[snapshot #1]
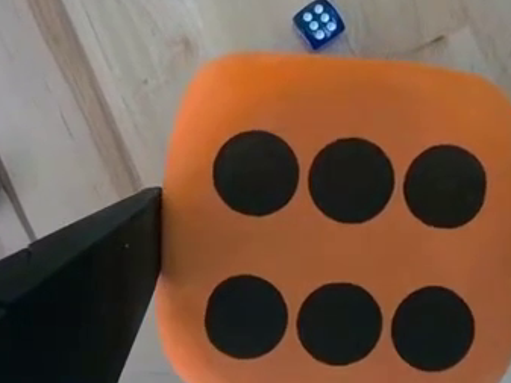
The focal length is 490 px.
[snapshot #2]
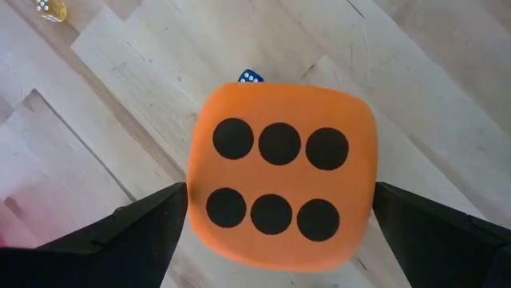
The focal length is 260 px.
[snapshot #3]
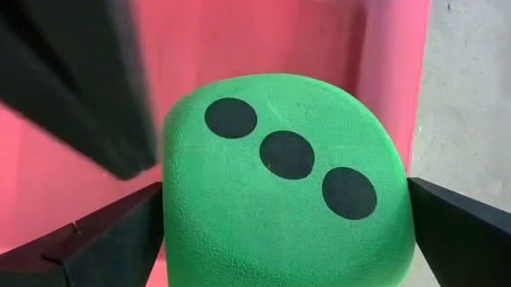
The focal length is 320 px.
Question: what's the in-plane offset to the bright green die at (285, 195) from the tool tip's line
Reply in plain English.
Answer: 4 millimetres left and 9 millimetres up to line up with the bright green die at (285, 195).

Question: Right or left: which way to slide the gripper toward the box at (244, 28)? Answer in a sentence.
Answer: I'd say left.

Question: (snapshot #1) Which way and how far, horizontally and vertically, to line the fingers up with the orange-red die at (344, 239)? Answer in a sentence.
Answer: 2 millimetres left and 0 millimetres down should do it.

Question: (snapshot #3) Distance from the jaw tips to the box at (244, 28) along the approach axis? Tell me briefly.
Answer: Looks like 109 millimetres.

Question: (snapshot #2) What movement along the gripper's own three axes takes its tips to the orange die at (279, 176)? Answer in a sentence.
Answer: Move the gripper 1 millimetre left, 9 millimetres up and 4 millimetres back.

